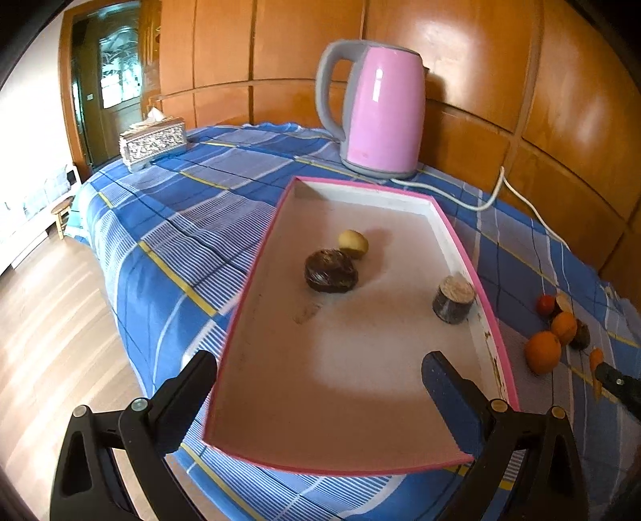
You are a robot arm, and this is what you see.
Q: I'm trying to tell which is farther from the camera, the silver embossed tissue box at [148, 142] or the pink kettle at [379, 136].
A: The silver embossed tissue box is the more distant one.
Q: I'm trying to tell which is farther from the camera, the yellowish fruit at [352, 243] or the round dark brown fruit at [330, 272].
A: The yellowish fruit is the more distant one.
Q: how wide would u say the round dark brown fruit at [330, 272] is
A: Just about 4.2 centimeters.
